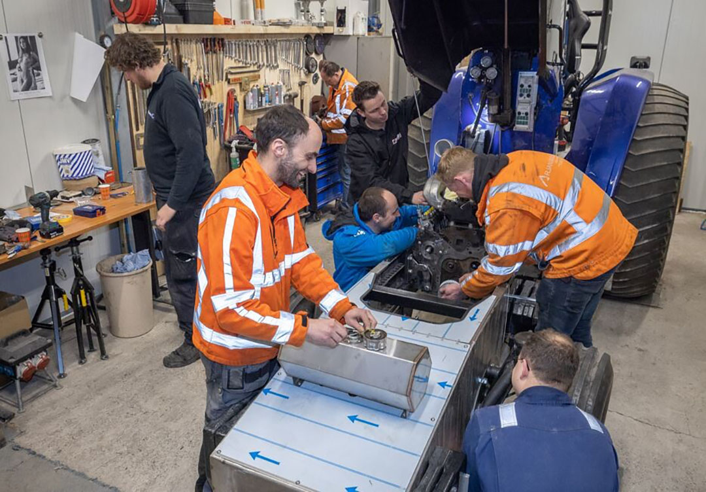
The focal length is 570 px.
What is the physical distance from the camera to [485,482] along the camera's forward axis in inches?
52.9

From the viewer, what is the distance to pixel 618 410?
2.72 metres

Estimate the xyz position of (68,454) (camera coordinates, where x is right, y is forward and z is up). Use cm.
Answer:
(-123, 247, -90)

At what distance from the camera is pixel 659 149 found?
10.3 ft

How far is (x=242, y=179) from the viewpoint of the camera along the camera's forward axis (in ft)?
5.21

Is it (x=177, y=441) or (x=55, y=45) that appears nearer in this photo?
(x=177, y=441)

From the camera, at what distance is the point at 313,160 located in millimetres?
1664

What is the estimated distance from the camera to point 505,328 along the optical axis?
7.98 ft

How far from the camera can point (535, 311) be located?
248 centimetres

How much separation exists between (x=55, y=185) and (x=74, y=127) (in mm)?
387

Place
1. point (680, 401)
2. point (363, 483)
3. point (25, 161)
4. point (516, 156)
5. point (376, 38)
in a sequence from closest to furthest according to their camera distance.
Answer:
point (363, 483) → point (516, 156) → point (680, 401) → point (25, 161) → point (376, 38)

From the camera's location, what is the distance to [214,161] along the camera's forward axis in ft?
15.0

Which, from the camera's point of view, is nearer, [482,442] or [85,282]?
[482,442]

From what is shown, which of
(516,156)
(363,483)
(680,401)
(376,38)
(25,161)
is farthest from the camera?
(376,38)

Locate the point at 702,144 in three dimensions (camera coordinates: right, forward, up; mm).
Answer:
(3360, 5484, 978)

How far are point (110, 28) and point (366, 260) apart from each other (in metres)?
2.43

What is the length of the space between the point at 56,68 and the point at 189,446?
2.40 metres

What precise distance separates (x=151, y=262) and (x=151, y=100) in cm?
109

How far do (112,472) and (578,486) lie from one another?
1.89 m

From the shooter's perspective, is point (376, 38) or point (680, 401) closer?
point (680, 401)

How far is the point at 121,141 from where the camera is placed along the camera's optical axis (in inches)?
150

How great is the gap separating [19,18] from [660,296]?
4299mm

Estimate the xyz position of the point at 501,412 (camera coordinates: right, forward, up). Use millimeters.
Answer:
(370, 1427, -416)
